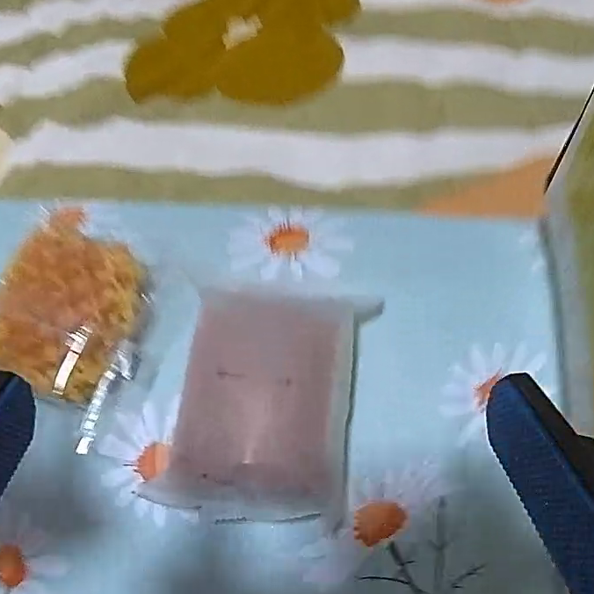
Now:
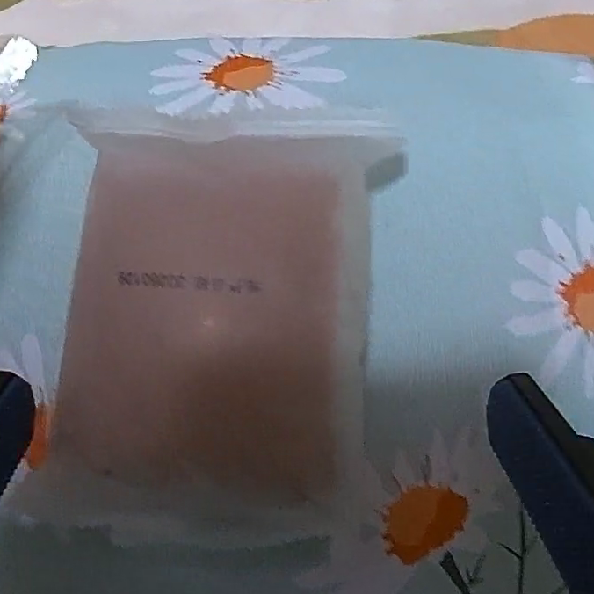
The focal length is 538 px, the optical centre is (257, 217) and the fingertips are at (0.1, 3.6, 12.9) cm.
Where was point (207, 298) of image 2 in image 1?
[262, 387]
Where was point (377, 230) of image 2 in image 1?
[362, 349]
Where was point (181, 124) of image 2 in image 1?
[250, 285]
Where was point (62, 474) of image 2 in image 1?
[179, 479]
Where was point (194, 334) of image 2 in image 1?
[254, 406]
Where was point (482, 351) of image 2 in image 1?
[421, 422]
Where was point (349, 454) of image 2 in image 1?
[335, 479]
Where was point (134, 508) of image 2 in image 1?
[217, 497]
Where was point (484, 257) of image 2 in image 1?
[429, 368]
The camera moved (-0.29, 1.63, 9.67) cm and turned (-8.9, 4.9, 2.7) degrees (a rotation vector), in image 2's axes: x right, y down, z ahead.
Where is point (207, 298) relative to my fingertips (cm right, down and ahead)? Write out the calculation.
Match in image 1: (262, 387)
Lens distortion: too large to triangulate
Depth ≈ 13.1 cm
Right of the camera = (x − centre x) × depth / focal length = (207 − 257) × 13.1 / 538 = -1.2 cm
Down from the camera = (y − centre y) × depth / focal length = (298 − 217) × 13.1 / 538 = 2.0 cm
Offset = (right, down, depth) − fingertips = (-1.2, 2.0, 13.1) − (0.1, 3.6, 12.9) = (-1.3, -1.6, 0.2) cm
Between the fingers? maybe
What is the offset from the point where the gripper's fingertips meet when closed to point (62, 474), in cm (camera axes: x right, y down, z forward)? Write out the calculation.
Match in image 1: (179, 479)
Lens distortion: too large to triangulate
Depth ≈ 12.0 cm
Right of the camera ≈ -5.0 cm
Down from the camera ≈ 6.6 cm
Offset = (right, down, depth) − fingertips = (-5.0, 6.6, 12.0) − (0.1, 3.6, 12.9) = (-5.1, 3.0, -0.9) cm
Between the fingers? no
